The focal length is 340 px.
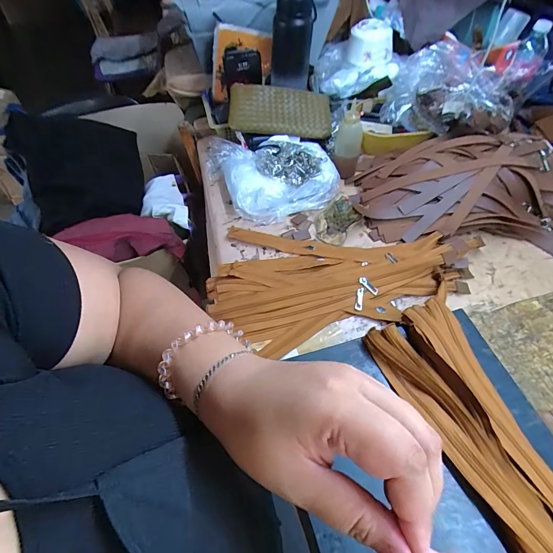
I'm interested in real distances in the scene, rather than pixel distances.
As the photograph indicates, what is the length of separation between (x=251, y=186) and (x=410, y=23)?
1.783 feet

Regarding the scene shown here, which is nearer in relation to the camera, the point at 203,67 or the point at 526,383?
the point at 526,383

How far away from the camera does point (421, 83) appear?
66.7 centimetres

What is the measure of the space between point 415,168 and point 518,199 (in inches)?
7.01

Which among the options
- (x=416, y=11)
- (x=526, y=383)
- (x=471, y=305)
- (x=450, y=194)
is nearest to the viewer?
(x=526, y=383)

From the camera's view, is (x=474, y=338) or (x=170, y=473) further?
(x=474, y=338)

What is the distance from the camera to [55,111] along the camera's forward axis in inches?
34.70

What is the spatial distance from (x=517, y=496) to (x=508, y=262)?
35.9 cm

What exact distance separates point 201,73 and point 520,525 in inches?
37.29

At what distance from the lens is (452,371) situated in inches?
16.32

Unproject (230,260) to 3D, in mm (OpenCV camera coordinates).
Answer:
(-80, -28, 589)

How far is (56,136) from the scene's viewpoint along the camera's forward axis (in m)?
0.846

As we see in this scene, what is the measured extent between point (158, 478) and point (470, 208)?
594 mm

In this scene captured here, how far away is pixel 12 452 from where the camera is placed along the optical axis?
0.510ft

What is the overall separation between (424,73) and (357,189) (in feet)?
0.802

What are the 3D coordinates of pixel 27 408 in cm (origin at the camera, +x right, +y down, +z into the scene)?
(-12.3, 6.5, 16.9)

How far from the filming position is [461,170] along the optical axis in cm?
58.8

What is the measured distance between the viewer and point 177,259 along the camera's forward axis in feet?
2.403

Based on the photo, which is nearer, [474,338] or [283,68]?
[474,338]

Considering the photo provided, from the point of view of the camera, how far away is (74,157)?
851 millimetres

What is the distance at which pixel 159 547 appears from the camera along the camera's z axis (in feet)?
0.557

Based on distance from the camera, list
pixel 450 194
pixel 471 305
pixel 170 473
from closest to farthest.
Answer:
pixel 170 473
pixel 471 305
pixel 450 194

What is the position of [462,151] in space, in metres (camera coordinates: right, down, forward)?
(0.329, -0.221, 0.607)
